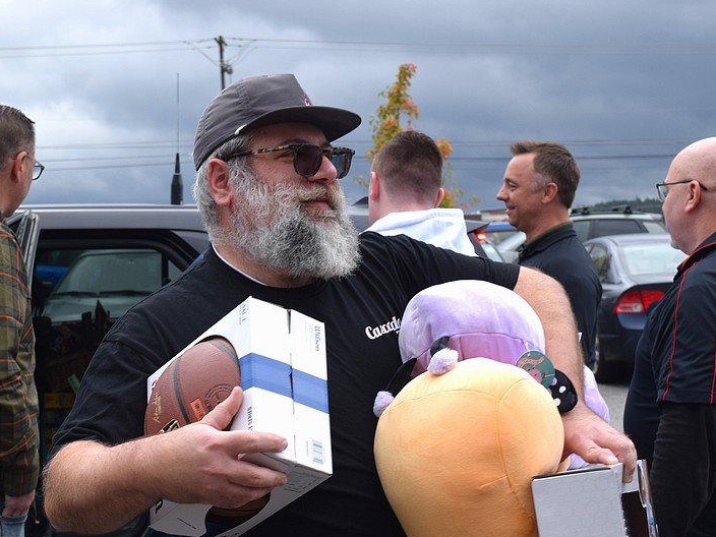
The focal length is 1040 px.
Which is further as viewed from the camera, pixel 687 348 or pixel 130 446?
pixel 687 348

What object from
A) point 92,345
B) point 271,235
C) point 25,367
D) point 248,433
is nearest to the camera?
point 248,433

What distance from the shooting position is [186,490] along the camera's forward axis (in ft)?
5.49

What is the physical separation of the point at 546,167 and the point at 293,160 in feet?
10.6

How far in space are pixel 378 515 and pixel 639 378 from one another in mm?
1416

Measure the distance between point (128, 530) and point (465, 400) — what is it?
2.82 metres

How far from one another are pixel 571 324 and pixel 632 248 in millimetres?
10062

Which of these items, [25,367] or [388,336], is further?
[25,367]

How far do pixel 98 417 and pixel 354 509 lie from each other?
53 cm

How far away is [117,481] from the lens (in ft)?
5.93

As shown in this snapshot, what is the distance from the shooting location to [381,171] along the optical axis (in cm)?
498

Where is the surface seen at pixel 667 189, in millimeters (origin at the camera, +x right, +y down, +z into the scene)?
(1027, -262, 3427)

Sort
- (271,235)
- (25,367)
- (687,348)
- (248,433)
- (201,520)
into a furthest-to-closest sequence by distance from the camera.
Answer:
1. (25,367)
2. (687,348)
3. (271,235)
4. (201,520)
5. (248,433)

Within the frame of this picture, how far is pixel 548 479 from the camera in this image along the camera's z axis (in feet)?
5.68

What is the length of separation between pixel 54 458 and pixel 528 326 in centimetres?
96

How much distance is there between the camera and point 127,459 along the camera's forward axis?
1.79 metres

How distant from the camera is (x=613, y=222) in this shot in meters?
18.6

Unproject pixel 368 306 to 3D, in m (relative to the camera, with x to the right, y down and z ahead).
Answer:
(0.02, 0.09, 2.36)

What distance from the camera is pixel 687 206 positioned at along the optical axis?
331 cm

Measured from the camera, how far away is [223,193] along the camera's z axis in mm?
2411

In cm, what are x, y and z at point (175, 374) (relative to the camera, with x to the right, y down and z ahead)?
(-33, 19, 188)

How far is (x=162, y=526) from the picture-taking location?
194 centimetres

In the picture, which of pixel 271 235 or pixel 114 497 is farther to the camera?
pixel 271 235
